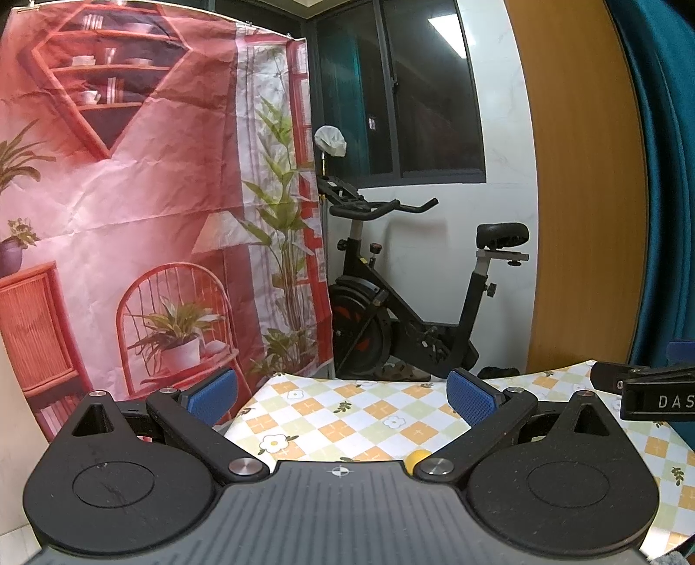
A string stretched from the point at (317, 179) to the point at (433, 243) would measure 0.6 m.
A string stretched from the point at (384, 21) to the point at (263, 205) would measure 1.4 m.
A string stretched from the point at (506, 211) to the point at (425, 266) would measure 0.5 m.
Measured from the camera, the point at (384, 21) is 1.4 m away.
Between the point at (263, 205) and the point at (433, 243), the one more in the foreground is the point at (263, 205).
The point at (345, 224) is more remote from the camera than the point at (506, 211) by 0.5 m.
